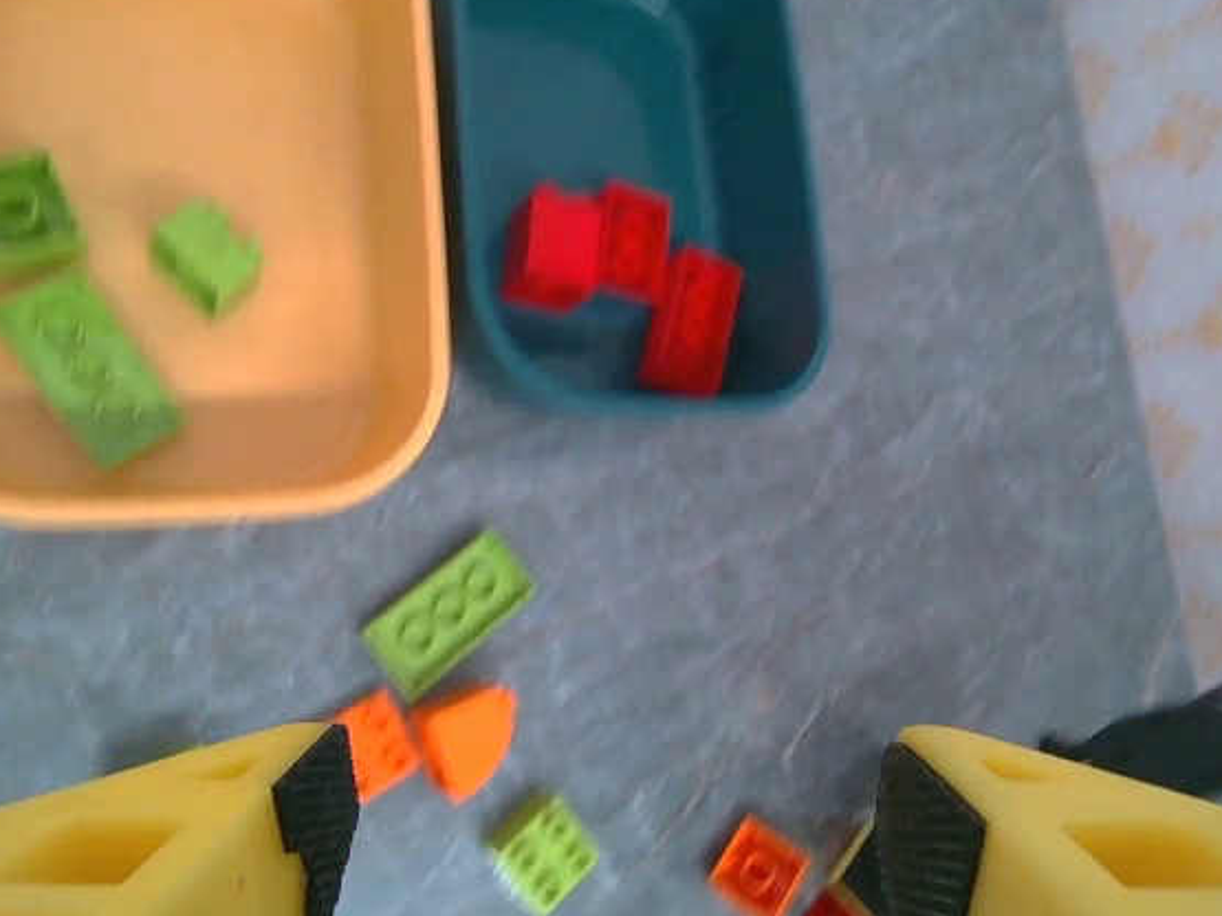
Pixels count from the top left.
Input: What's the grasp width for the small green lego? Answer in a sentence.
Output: I'd put it at 35mm.
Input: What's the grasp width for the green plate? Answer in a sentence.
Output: I'd put it at 33mm.
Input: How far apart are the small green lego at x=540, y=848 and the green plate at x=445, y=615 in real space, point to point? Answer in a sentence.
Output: The distance is about 95mm.
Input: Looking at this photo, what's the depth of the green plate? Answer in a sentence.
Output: It's 338mm away.
